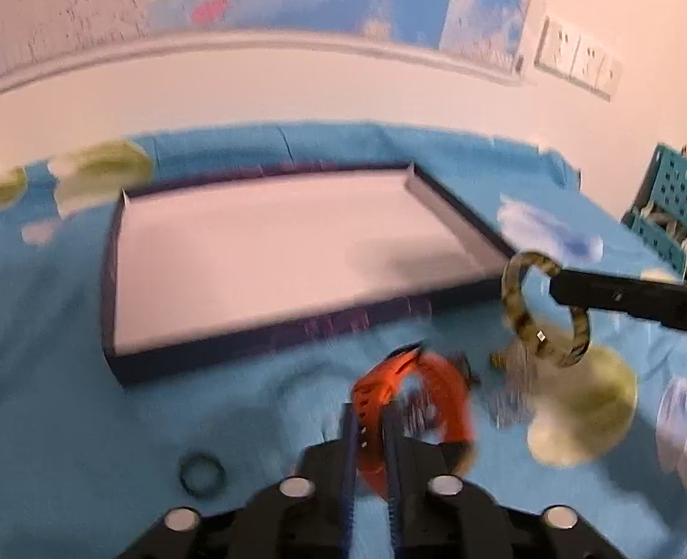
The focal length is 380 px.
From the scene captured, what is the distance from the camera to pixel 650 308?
4.84 inches

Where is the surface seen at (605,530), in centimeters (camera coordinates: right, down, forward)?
(14.9, 13.9, 13.8)

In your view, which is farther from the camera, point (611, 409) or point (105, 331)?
point (611, 409)

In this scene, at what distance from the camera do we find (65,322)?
0.200m

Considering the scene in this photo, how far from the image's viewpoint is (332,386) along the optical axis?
0.201 meters

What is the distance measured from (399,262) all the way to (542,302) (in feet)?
0.425

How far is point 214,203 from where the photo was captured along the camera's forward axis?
1.045 ft

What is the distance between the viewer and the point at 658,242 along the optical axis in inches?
29.48

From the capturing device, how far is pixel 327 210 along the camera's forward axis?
0.340m

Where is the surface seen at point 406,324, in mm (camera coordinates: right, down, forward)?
(42, 29, 245)

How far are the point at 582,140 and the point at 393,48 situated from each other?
45.4 cm

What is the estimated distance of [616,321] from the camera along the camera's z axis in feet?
0.923

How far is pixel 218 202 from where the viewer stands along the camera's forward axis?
1.050ft

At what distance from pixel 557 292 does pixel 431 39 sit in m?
0.380

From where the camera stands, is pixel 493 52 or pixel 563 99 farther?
pixel 563 99

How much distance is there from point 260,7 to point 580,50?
508 mm

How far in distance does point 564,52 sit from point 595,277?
20.45 inches

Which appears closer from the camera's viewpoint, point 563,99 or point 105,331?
point 105,331

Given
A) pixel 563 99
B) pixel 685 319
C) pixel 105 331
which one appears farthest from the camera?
pixel 563 99

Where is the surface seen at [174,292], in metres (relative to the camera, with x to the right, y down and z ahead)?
(-0.114, 0.006, 0.235)

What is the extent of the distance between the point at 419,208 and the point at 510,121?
0.293 metres

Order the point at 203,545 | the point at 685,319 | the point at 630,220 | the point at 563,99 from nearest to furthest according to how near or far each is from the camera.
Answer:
the point at 203,545, the point at 685,319, the point at 563,99, the point at 630,220

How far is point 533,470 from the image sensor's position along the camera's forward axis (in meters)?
0.170
